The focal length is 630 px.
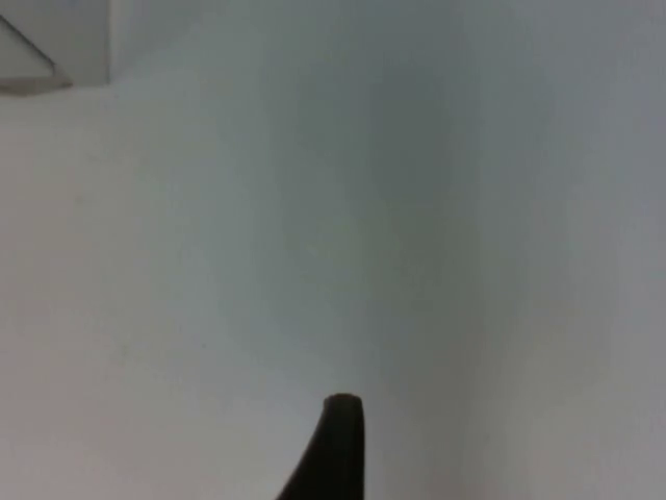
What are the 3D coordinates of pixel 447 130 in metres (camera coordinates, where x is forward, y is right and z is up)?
(0.322, 0.059, 0.070)

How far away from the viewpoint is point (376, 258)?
31.9 cm

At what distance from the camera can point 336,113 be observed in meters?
0.324

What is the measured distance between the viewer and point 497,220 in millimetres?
318

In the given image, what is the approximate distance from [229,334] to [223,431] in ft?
0.156

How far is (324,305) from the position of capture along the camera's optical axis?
0.318 metres

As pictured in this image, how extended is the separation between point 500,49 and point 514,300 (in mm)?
127

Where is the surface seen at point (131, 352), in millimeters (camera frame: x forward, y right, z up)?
(318, -100, -42)

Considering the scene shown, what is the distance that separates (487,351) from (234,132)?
0.168 metres

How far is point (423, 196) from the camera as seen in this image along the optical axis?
0.320 metres

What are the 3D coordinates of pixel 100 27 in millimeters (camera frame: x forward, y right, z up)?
(316, -114, 119)

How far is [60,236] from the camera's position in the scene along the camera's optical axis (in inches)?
12.73

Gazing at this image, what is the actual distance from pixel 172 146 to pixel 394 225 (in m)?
0.120

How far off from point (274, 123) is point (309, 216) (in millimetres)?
51

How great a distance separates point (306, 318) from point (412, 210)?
7.6 cm

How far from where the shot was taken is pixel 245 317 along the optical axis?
318mm

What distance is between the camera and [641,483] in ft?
1.005

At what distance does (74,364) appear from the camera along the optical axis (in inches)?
12.54
